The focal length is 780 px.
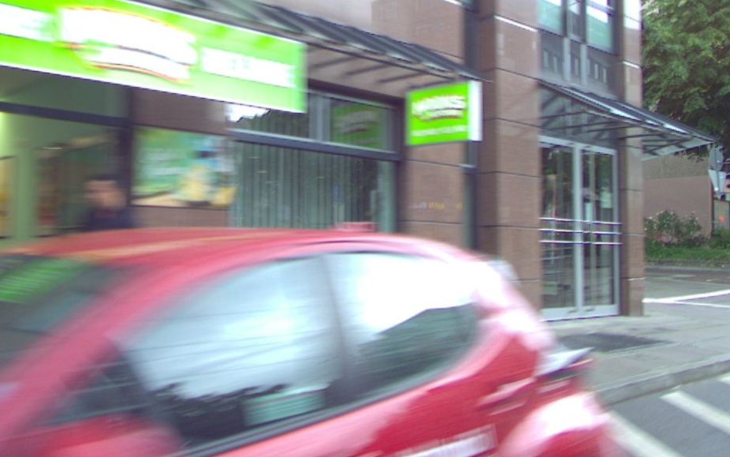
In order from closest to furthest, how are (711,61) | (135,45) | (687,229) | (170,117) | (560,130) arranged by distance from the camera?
(135,45) → (170,117) → (560,130) → (711,61) → (687,229)

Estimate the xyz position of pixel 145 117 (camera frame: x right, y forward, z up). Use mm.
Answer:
(-1831, 6332, 896)

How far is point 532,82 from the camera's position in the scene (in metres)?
11.0

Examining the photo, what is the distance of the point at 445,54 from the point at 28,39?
516 cm

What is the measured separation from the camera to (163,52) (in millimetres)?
5745

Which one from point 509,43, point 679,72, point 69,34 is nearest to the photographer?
point 69,34

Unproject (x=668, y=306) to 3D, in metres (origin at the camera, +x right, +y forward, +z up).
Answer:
(5.23, 15.26, -1.32)

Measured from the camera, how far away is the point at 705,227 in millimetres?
42878

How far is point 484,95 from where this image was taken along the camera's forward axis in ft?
34.7

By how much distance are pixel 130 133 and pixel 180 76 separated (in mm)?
860

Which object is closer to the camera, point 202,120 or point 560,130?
point 202,120

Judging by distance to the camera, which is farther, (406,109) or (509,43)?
(509,43)

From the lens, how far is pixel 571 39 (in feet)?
39.7

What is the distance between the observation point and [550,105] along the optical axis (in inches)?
460

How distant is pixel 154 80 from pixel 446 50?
4727mm

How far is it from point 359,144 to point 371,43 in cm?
139

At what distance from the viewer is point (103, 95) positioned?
712 centimetres

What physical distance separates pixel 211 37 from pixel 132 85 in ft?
2.68

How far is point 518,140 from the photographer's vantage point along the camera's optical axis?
10.7m

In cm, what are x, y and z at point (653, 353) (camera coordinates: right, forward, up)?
(296, 904, -126)

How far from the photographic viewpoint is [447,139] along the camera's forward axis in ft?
28.5

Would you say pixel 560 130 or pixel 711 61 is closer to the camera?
pixel 560 130

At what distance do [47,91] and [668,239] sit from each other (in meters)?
32.5
